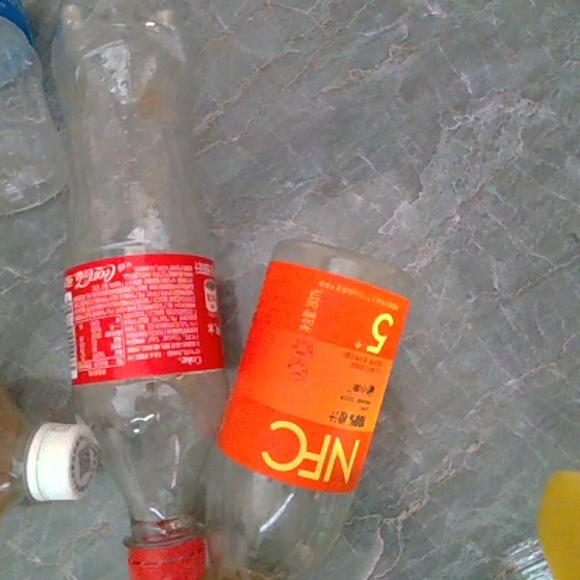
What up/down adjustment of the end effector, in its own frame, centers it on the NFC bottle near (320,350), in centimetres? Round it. Down: 3 cm.
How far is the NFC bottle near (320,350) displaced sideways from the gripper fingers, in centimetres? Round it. Right: 2 cm.
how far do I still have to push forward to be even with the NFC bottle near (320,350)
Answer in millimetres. Approximately 96 mm.
